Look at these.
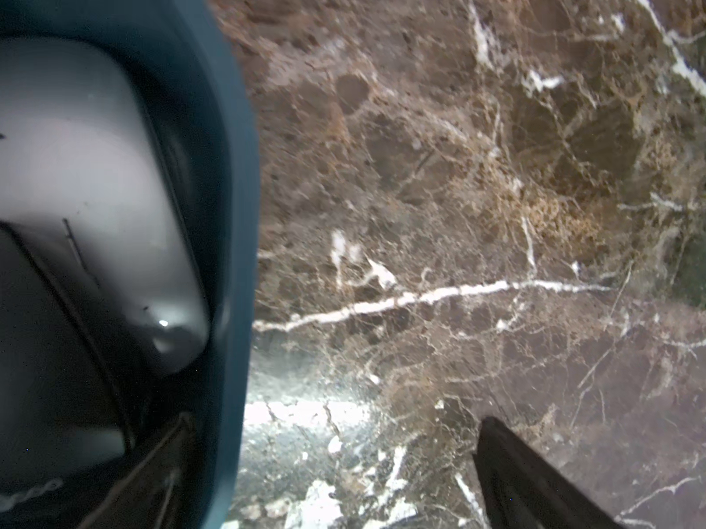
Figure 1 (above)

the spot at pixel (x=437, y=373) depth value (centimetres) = 18.4
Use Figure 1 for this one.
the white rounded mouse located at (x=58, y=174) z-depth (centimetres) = 8.5
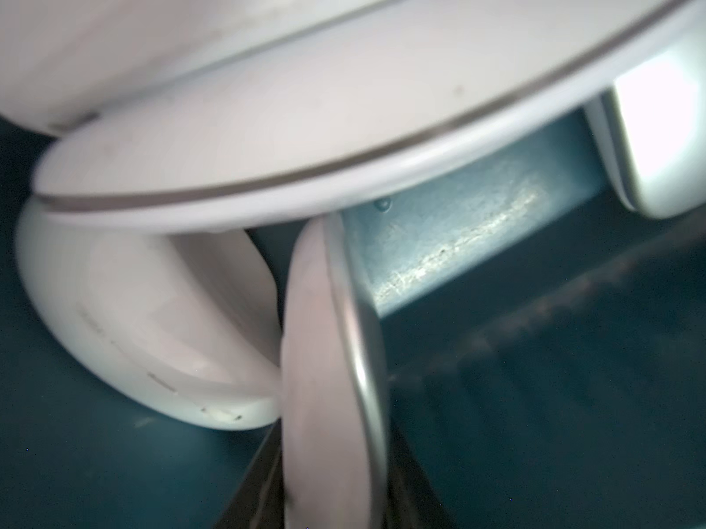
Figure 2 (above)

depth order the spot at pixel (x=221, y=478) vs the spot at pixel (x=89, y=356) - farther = spot at pixel (x=221, y=478)
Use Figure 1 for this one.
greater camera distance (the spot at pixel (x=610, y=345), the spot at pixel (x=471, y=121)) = spot at pixel (x=610, y=345)
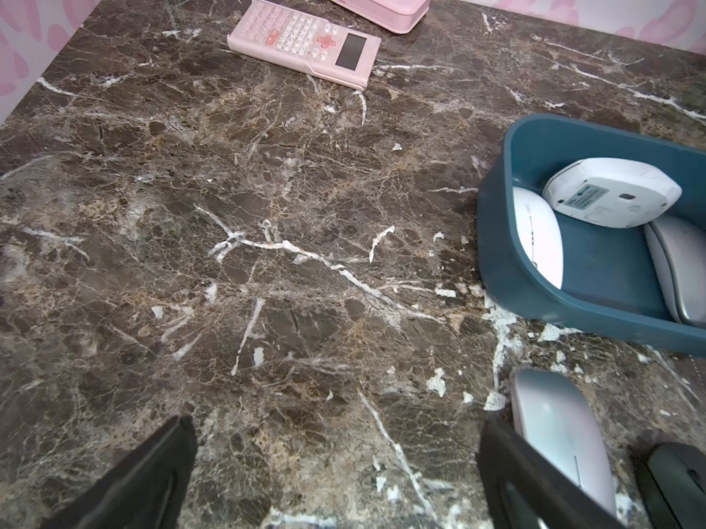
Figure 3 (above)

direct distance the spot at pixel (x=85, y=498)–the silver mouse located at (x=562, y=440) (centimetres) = 25.1
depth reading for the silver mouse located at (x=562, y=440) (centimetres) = 20.6
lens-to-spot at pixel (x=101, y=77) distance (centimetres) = 28.6
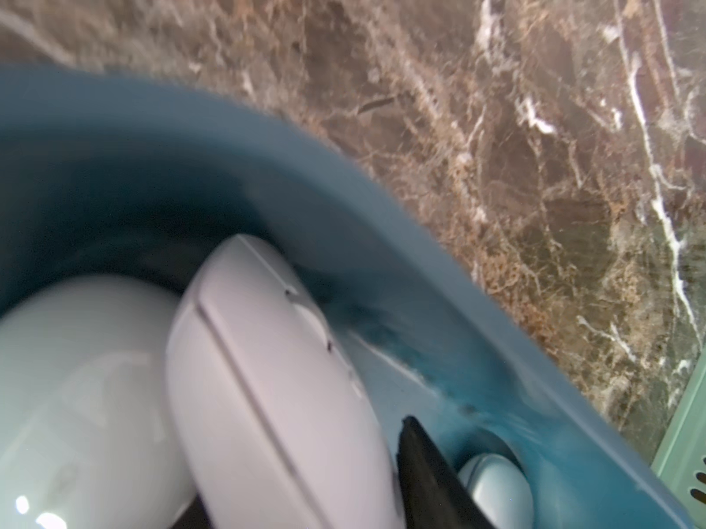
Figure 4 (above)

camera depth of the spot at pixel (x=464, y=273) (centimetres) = 13.7
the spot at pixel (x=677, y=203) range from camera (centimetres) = 21.9
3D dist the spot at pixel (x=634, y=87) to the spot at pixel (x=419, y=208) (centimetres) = 16.5
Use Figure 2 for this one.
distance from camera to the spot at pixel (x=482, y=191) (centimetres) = 9.8
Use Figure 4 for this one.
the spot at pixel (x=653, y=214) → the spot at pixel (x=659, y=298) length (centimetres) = 5.9
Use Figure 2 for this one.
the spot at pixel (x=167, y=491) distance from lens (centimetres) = 10.5
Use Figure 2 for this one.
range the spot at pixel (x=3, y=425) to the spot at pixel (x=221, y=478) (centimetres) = 7.7
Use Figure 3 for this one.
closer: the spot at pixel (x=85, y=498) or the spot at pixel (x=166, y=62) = spot at pixel (x=85, y=498)
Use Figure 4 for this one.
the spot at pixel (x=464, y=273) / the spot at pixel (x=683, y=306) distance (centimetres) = 22.5
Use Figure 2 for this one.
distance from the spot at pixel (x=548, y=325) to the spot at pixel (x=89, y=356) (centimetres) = 15.7
